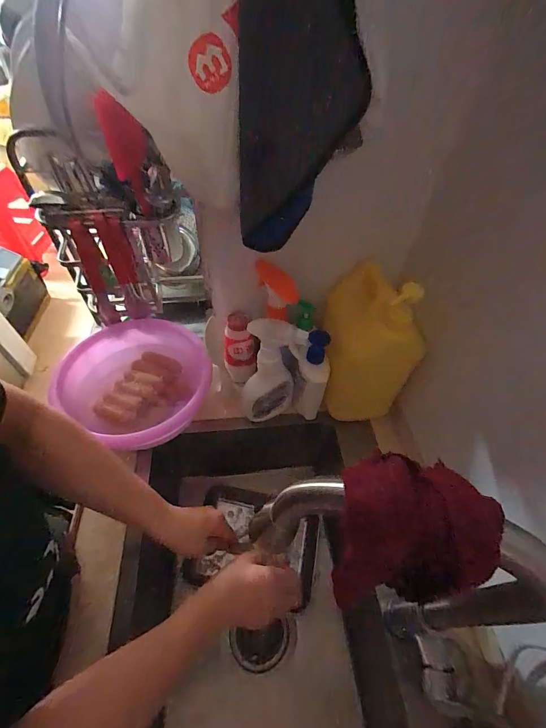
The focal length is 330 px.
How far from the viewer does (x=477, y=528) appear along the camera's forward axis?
18.0 cm

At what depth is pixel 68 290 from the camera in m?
2.240

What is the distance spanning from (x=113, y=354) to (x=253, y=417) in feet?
1.041

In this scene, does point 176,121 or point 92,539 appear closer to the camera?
point 176,121

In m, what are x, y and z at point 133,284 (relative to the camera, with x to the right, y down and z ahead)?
(-0.263, -0.151, 0.612)

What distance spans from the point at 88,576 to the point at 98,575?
0.043 ft

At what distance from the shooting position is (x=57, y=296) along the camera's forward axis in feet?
7.416

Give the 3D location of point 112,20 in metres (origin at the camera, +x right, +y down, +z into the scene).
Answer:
(-0.161, -0.345, 0.326)

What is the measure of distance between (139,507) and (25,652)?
0.153 m

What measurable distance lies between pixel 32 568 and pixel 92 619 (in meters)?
0.177

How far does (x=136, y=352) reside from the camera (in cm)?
68.9

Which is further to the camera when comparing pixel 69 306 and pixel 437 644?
pixel 69 306

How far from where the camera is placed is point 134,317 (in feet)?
2.164

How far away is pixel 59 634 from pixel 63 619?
1.2 centimetres

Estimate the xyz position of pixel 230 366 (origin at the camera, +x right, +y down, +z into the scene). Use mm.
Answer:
(-87, 5, 672)

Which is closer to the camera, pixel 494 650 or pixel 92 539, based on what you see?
pixel 494 650

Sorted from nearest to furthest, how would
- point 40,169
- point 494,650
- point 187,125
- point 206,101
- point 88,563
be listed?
point 206,101
point 187,125
point 494,650
point 88,563
point 40,169

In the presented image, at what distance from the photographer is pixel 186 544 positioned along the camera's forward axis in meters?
0.439

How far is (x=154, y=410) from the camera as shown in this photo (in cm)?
60.3

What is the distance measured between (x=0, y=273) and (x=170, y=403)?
1752mm

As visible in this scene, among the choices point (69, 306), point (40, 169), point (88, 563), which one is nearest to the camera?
point (88, 563)

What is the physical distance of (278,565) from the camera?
1.407 feet

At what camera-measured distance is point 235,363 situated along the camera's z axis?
26.18 inches
